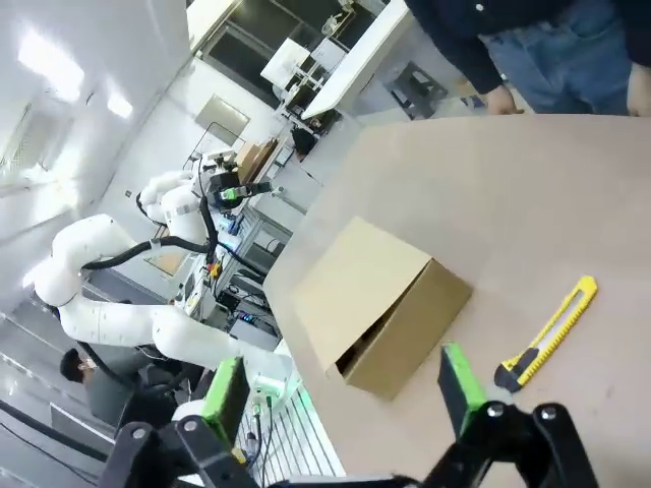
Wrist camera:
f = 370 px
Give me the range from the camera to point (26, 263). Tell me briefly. Point (26, 263) is at a depth of 323.4 centimeters.
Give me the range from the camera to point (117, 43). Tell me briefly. Point (117, 43) is at a depth of 258.4 centimeters.
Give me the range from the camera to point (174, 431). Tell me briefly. Point (174, 431) is at a depth of 9.8 centimeters.
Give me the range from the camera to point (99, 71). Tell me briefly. Point (99, 71) is at a depth of 261.9 centimeters.
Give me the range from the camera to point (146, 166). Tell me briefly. Point (146, 166) is at a depth of 539.0 centimeters.
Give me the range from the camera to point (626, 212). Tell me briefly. Point (626, 212) is at a depth of 29.3 centimeters.
